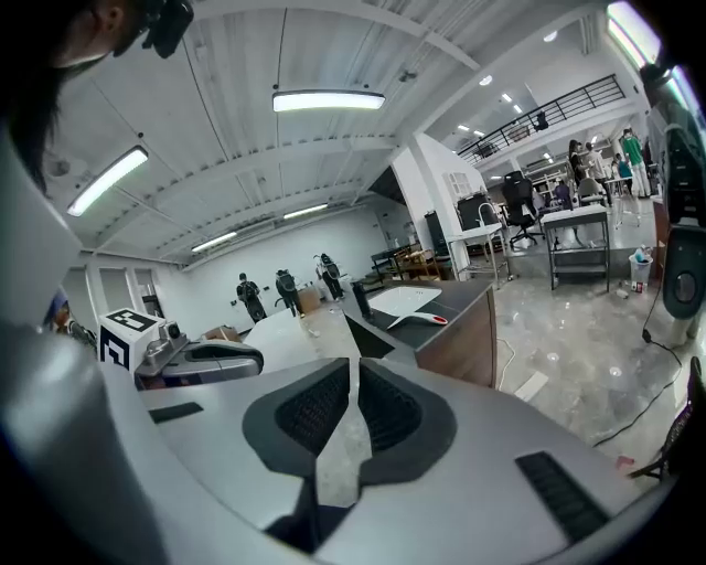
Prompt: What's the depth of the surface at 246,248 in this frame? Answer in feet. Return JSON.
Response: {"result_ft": 15.0}

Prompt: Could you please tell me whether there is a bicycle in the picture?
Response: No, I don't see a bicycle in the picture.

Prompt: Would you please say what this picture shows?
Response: It shows a fisheye view past a gripper's dark-padded jaws into a large white indoor workspace with counters, equipment and people in the background.

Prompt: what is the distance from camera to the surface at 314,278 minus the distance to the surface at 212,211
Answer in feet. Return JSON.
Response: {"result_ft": 8.3}

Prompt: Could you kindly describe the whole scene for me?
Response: A gripper with dark-padded jaws is in the foreground, facing a counter that holds a white item and a tool with a red and white handle. Beyond it is a bright, high-ceilinged workspace with long ceiling lights, a shiny grey floor and a railed upper level. Several people, chairs and tables can be seen farther back.

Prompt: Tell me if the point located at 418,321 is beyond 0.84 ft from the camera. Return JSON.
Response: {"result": true}

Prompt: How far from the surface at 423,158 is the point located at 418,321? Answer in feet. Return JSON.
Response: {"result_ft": 9.5}

